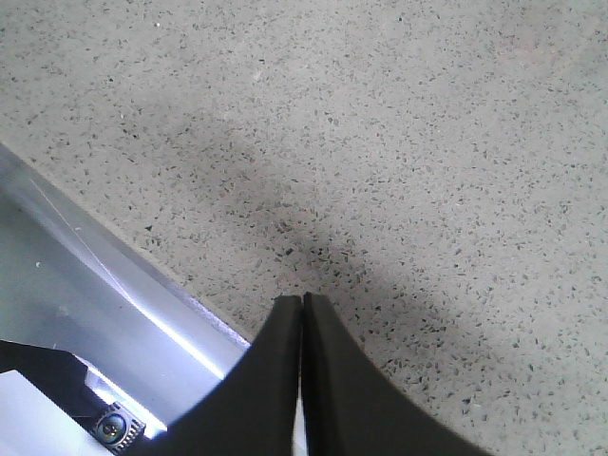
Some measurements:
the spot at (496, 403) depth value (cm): 21
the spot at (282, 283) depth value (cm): 22
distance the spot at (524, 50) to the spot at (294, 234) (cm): 19
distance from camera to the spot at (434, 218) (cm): 24
